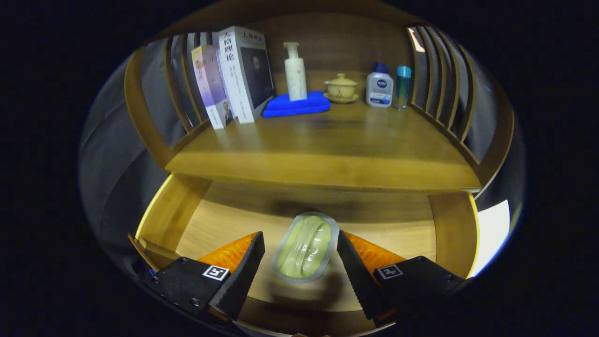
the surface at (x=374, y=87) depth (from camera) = 26.2 centimetres
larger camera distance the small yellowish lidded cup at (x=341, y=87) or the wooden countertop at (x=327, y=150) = the small yellowish lidded cup
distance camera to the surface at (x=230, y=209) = 26.7 centimetres
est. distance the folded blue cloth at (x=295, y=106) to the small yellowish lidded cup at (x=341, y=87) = 11.8 centimetres
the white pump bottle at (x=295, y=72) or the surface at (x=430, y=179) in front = the surface at (x=430, y=179)
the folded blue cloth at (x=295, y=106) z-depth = 27.1 centimetres
